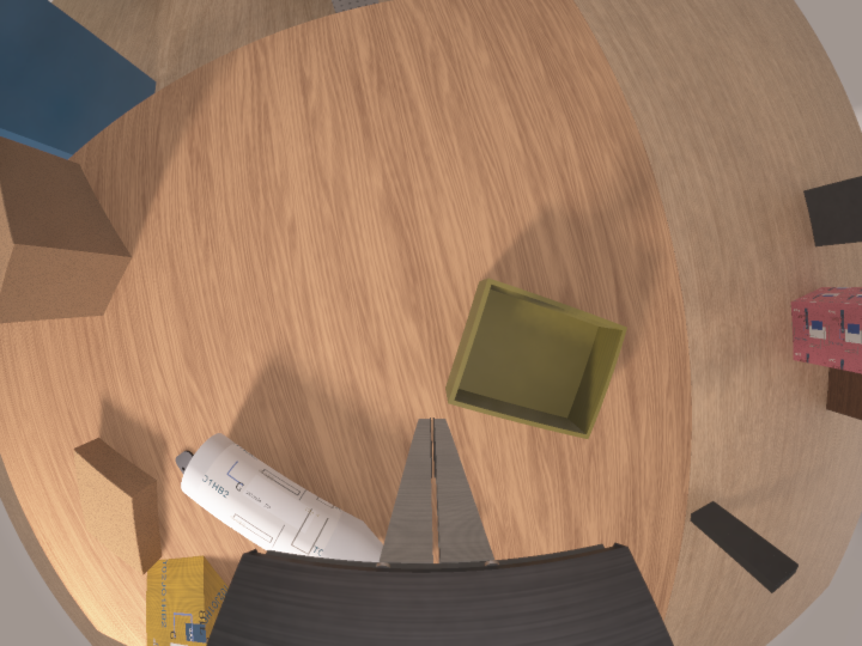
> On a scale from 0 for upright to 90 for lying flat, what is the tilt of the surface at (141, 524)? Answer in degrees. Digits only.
0
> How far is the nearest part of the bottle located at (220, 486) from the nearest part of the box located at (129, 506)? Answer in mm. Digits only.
85
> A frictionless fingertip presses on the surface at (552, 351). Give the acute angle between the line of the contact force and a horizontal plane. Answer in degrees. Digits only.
90
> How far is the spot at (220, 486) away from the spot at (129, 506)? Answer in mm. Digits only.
150
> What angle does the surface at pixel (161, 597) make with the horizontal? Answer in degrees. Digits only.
52
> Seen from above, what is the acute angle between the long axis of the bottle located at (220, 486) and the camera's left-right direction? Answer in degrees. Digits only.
31
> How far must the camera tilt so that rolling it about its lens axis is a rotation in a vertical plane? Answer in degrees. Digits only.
86
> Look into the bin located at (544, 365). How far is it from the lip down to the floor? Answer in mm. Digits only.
36
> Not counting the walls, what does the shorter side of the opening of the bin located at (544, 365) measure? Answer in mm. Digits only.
73
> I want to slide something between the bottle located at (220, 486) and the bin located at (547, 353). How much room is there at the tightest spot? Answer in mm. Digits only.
119
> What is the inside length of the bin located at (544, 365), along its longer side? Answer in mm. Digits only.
93
